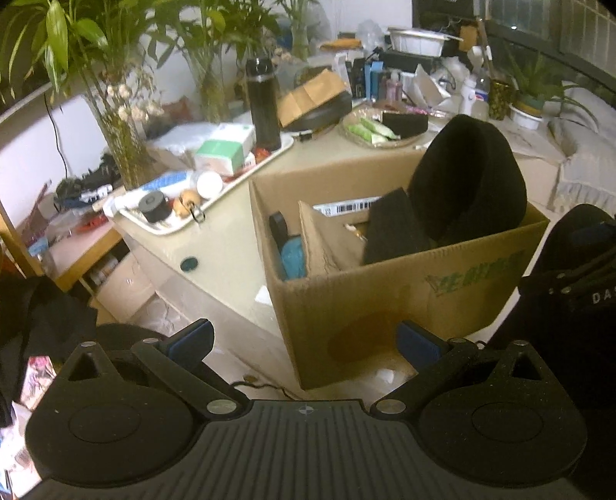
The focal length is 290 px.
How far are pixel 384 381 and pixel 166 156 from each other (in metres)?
0.61

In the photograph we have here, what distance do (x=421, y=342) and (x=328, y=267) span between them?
117mm

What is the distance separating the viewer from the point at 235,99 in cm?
85.3

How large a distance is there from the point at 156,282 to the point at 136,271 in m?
0.08

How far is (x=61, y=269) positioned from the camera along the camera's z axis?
57.7 cm

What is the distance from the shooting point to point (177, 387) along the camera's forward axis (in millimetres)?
65

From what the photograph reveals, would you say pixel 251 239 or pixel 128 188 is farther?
pixel 128 188

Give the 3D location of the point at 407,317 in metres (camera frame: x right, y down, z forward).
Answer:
(0.082, 0.049, 0.214)

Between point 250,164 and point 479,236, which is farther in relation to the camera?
point 250,164

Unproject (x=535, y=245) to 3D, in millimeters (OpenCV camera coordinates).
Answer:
(225, -10, 211)

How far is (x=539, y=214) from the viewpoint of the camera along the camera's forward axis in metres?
0.21

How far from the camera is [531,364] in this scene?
6.5 cm

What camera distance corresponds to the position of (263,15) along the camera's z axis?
598 mm

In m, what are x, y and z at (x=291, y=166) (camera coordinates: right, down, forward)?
(-0.030, -0.202, 0.625)

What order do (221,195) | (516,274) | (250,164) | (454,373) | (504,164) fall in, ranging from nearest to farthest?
(454,373), (504,164), (516,274), (221,195), (250,164)

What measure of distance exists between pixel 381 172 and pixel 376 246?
104mm

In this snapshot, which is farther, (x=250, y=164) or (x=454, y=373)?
(x=250, y=164)

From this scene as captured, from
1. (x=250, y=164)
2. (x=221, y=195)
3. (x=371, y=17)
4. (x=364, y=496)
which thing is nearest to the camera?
(x=364, y=496)

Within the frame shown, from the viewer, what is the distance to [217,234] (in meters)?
0.48

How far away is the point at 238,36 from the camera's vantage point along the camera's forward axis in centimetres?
50.8

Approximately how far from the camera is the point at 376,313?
200 mm

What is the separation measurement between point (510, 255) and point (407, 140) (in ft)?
1.81

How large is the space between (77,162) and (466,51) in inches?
73.16
